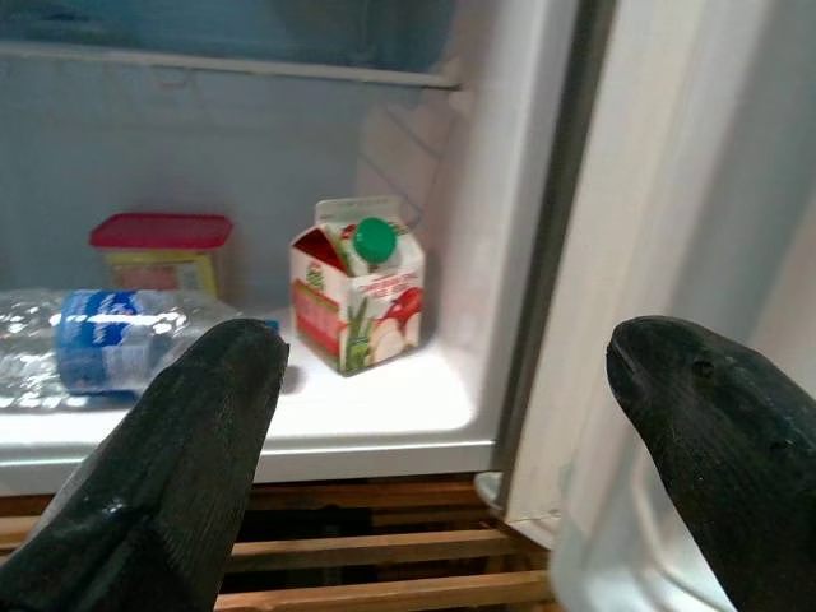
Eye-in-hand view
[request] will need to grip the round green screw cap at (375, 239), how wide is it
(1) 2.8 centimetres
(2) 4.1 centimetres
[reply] 1
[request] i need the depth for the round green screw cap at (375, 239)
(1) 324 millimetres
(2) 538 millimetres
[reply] 1
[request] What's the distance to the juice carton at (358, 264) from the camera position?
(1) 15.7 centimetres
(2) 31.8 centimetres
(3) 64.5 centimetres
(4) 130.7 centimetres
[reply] 2
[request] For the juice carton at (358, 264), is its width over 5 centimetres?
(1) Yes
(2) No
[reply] 1
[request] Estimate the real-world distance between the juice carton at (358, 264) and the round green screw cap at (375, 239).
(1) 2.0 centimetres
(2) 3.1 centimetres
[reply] 1
